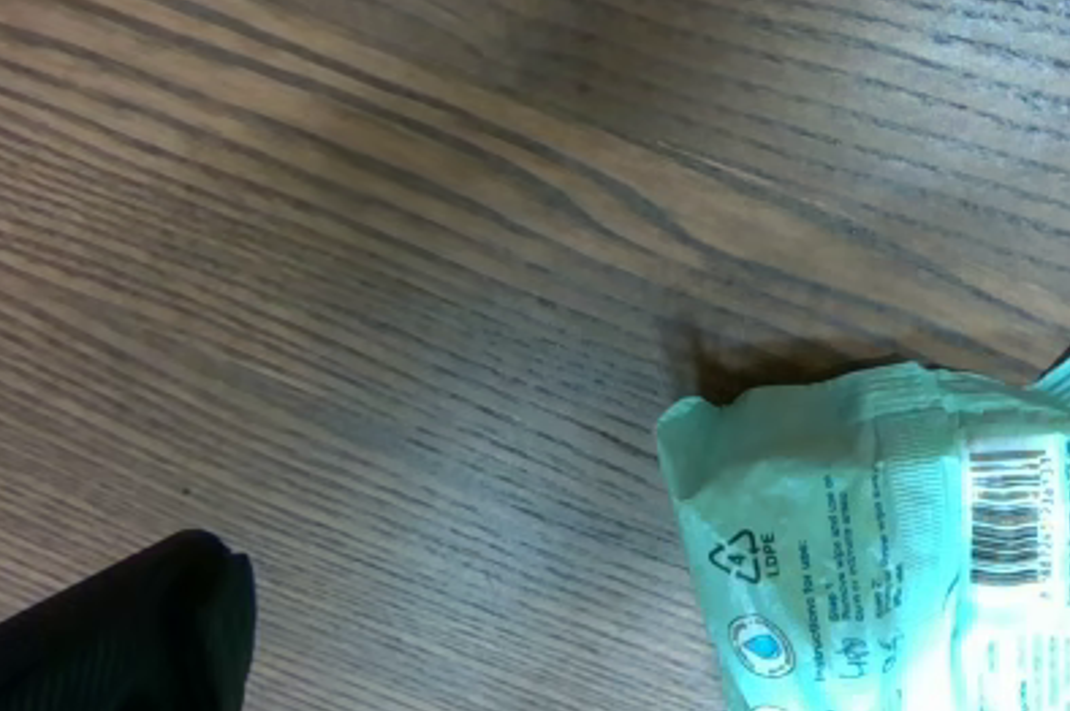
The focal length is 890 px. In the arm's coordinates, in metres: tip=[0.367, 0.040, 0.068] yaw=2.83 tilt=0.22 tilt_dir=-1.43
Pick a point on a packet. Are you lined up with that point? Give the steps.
Packet: at (894, 492)
Spot straight below the gripper: (695, 348)
Offset right in the picture ≈ 0.036 m
Offset up in the picture ≈ -0.019 m
Picture right, in the arm's axes = (cos(yaw), sin(yaw)) = (cos(2.83), sin(2.83)) = (-0.952, 0.307)
Picture up, in the arm's axes = (-sin(yaw), cos(yaw)) = (-0.307, -0.952)
Move = offset right · picture right + offset up · picture up = 0.036 · (-0.952, 0.307) + (-0.019) · (-0.307, -0.952) = (-0.028, 0.029) m
New position = tip + move = (0.367, 0.040) + (-0.028, 0.029) = (0.339, 0.069) m
Length of the move = √((-0.028)² + 0.029²) = 0.040 m
Lined up (within 0.02 m)? 0.040 ≥ 0.02, so no
